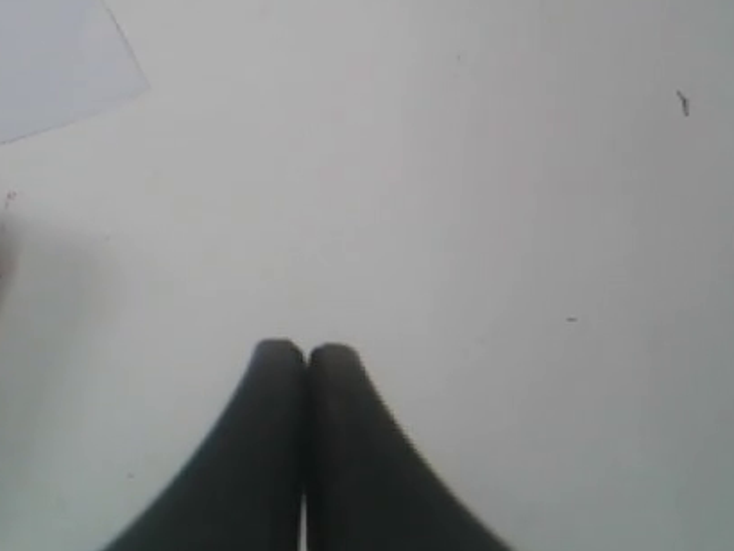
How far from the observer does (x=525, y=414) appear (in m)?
0.366

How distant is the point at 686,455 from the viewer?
0.368 meters

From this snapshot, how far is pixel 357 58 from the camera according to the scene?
432 mm

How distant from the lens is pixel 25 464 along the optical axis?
0.332m

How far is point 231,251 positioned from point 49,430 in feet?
0.333

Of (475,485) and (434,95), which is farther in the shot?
(434,95)

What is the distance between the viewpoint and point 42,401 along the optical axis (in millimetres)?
342

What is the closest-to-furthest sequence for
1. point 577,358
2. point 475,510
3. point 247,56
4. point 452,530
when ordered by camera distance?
point 452,530
point 475,510
point 577,358
point 247,56

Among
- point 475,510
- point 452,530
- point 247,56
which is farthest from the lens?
point 247,56

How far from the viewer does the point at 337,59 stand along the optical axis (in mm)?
430

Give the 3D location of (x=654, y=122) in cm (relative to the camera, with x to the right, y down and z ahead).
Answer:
(14.0, -7.5, 43.6)

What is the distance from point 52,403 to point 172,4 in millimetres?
208

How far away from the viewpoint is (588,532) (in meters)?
0.350

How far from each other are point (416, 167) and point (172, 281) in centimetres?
12.4

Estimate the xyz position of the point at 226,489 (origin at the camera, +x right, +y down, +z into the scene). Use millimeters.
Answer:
(-13, 19, 80)

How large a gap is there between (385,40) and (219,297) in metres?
0.163

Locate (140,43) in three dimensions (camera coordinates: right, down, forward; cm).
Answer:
(-11.1, -11.3, 41.9)

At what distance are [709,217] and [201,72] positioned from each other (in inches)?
9.73

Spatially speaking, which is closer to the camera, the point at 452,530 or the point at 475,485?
the point at 452,530

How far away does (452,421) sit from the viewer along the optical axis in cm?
36.1

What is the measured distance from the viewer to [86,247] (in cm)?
37.0

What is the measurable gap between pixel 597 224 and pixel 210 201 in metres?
0.175

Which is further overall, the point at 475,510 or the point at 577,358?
the point at 577,358
